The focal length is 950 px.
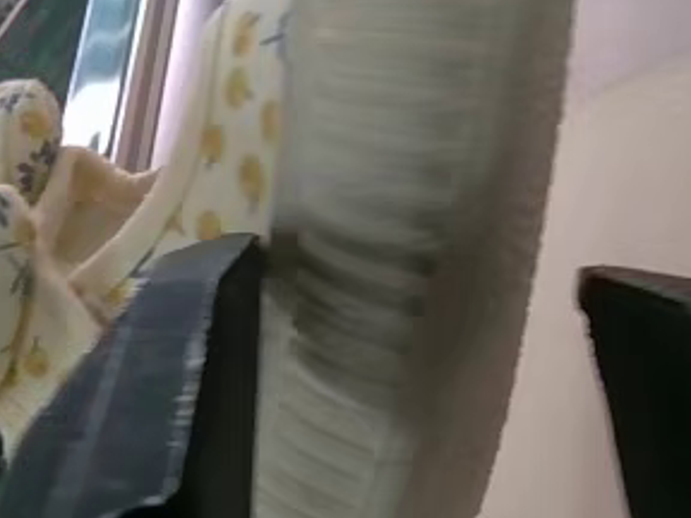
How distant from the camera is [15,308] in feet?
0.54

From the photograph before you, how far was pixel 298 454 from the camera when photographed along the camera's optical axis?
10.9 cm

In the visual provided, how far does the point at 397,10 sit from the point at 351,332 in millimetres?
36

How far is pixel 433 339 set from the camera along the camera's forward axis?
0.10m

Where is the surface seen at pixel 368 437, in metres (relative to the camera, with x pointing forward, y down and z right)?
(0.106, 0.020, 0.003)

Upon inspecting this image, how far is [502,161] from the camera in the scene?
9.9cm

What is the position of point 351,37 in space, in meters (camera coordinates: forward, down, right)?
(0.106, -0.025, 0.001)

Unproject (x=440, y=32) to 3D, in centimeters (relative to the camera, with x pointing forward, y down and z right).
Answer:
(10.0, -2.4, 1.0)

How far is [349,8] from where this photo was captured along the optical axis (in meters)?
0.11

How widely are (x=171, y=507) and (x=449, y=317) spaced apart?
0.144 ft

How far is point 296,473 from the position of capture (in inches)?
4.31

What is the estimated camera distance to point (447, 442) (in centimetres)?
10.7

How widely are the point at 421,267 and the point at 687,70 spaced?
186mm

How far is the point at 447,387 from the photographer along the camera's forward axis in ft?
0.34

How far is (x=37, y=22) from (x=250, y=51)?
749 mm

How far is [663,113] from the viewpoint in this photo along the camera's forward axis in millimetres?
257

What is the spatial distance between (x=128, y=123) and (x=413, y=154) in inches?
15.54
